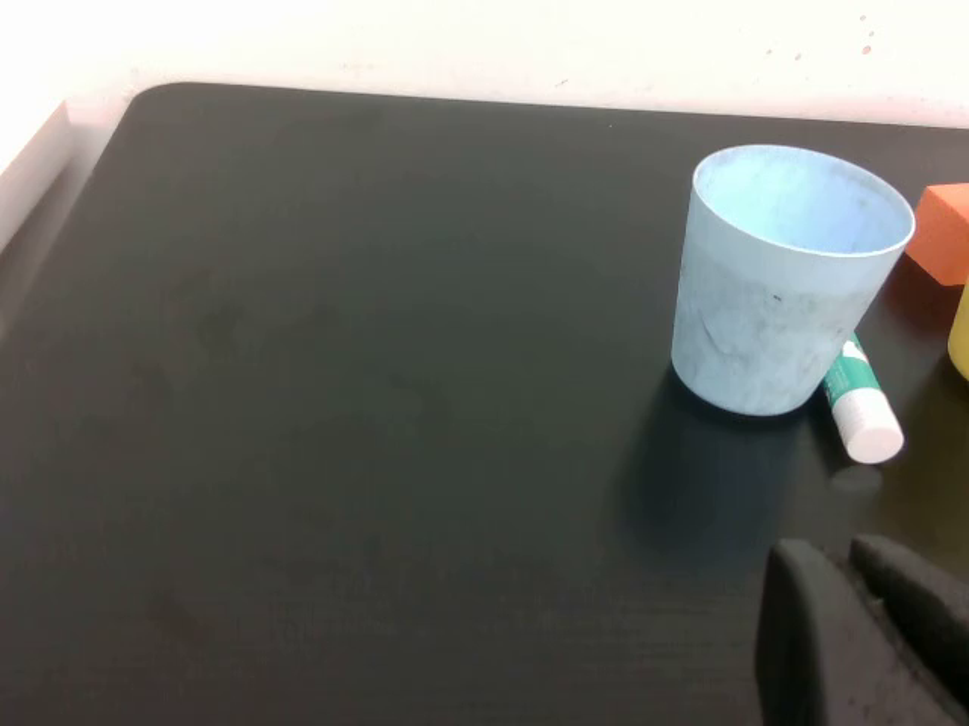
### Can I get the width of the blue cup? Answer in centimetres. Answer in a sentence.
The breadth of the blue cup is about 7.0 centimetres.

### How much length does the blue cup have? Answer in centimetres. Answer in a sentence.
The longest side of the blue cup is approximately 10.7 centimetres.

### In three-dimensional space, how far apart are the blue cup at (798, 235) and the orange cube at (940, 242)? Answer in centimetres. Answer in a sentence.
Between the blue cup at (798, 235) and the orange cube at (940, 242), the distance is 14.3 centimetres.

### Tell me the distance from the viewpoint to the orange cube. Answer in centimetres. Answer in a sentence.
The orange cube is at a depth of 47.8 centimetres.

